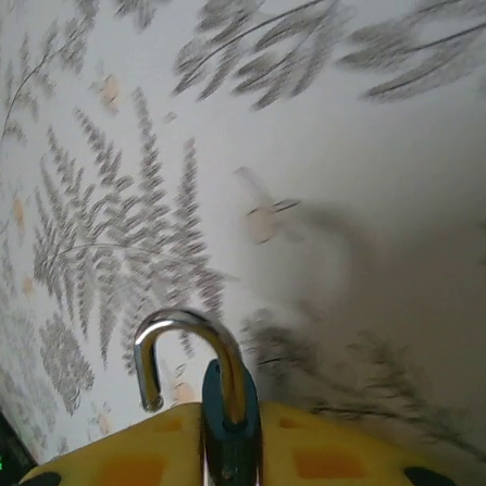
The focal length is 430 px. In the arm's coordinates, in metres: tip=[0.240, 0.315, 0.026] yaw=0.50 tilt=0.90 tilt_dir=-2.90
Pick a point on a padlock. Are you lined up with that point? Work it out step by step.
Padlock: at (229, 430)
Spot straight below the gripper: (273, 400)
Offset right in the picture ~ 0.007 m (measured parallel to the ground, though from here the point appears left of the landing spot)
Offset up in the picture ~ 0.005 m (measured parallel to the ground, though from here the point appears below the landing spot)
Picture right, in the arm's axes = (cos(yaw), sin(yaw)) = (cos(0.50), sin(0.50)) = (0.878, 0.479)
Picture up, in the arm's axes = (-sin(yaw), cos(yaw)) = (-0.479, 0.878)
Move = offset right * picture right + offset up * picture up = 0.007 * (0.878, 0.479) + 0.005 * (-0.479, 0.878) = (0.004, 0.008) m
Goal = tip + move = (0.240, 0.315) + (0.004, 0.008) = (0.244, 0.323) m
Distance to move = sqrt(0.004**2 + 0.008**2) = 0.009 m
Lined up (within 0.02 m)? 0.009 < 0.02, so yes
